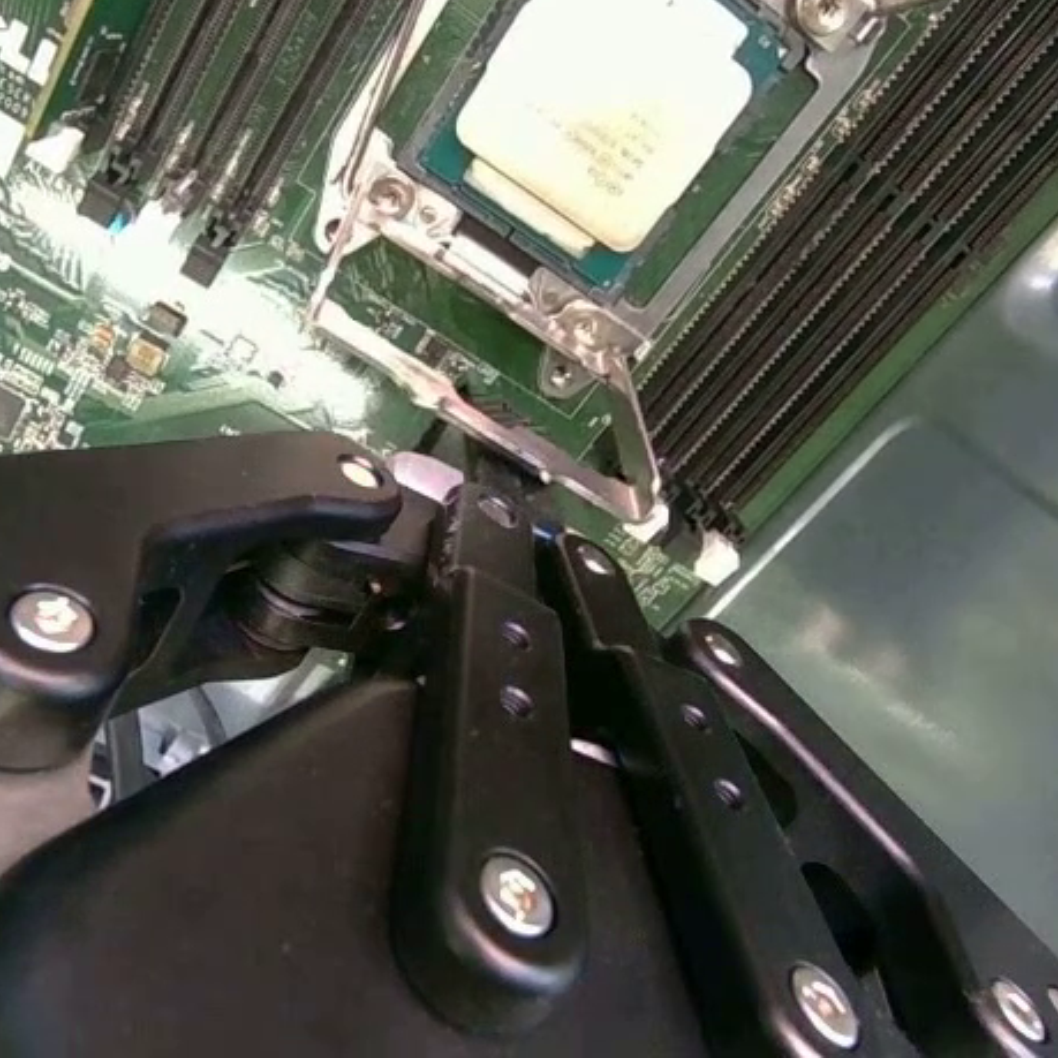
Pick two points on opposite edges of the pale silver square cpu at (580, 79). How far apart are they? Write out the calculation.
Physical size: about 4.3 cm
Edge pixels: (510, 30), (702, 165)
Apparent size = sqrt((702 - 510)^2 + (165 - 30)^2) = 235 px
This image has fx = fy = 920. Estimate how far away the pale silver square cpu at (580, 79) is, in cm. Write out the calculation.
Depth = focal length * physical size / apparent size = 920 * 4.3 / 235 = 16.8 cm
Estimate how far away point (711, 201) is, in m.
0.180
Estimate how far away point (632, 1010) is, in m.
0.068
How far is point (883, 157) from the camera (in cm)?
17.7
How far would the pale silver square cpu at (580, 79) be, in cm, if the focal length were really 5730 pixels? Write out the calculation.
Depth = focal length * physical size / apparent size = 5730 * 4.3 / 235 = 104.8 cm
